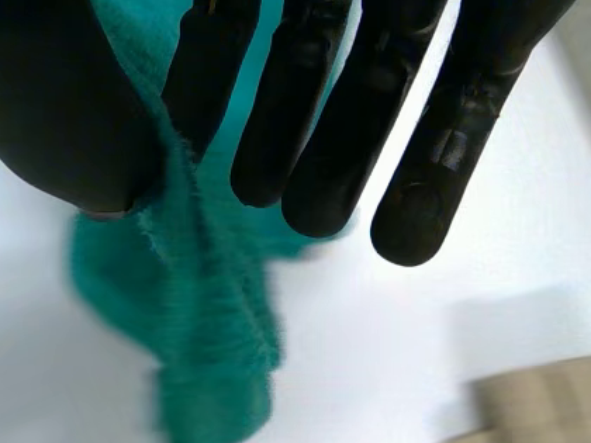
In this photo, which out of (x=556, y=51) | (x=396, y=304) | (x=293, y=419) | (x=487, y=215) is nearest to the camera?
(x=293, y=419)

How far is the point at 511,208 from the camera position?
537 mm

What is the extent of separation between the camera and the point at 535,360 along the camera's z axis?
0.475 m

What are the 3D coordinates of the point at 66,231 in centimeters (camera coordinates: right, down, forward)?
(-11.5, 0.5, 26.9)

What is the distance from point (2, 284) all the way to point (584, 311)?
52.2 cm

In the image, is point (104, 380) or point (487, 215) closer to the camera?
point (104, 380)

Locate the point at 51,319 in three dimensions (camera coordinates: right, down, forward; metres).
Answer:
(-0.115, 0.047, 0.250)

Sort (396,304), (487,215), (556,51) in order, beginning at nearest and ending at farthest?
1. (396,304)
2. (487,215)
3. (556,51)

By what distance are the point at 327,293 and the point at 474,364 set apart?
0.144 m

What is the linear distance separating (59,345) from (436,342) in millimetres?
267

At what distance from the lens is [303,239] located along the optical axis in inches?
14.34

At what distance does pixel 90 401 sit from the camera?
24.9 cm

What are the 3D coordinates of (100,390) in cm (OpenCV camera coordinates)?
(-9.3, 8.1, 25.3)

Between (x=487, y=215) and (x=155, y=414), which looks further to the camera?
(x=487, y=215)

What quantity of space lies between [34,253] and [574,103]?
25.42 inches

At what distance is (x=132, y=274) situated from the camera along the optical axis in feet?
0.888

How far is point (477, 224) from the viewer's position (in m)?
0.493

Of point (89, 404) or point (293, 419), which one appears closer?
point (89, 404)

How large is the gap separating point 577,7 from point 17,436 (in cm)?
71.2

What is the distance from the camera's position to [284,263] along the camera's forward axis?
0.347 metres

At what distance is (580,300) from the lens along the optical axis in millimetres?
559

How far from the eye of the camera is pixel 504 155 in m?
0.564

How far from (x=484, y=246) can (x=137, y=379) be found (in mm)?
330
